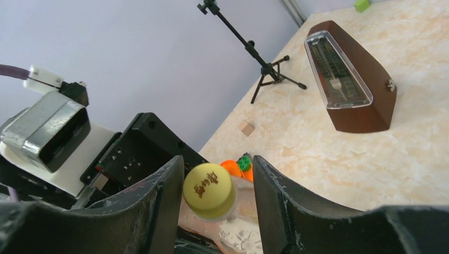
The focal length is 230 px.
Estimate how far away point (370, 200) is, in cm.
34.1
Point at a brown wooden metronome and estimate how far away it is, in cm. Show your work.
Position in the image: (356, 84)
Opposite edges: (319, 89), (381, 65)
Span in pixels = sqrt((381 - 319)^2 + (89 - 65)^2) = 66 px
True span ≈ 10.7 cm
Distance from the camera = focal length * true span / span in pixels = 230 * 10.7 / 66 = 37.3 cm
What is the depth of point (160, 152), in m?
0.204
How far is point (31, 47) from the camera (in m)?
0.582
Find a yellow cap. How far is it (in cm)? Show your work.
Position in the image: (209, 191)
Opposite edges: (194, 167), (225, 214)
Span in pixels = sqrt((225 - 194)^2 + (214 - 167)^2) = 56 px
True span ≈ 3.1 cm
Distance from the camera = focal length * true span / span in pixels = 230 * 3.1 / 56 = 12.7 cm
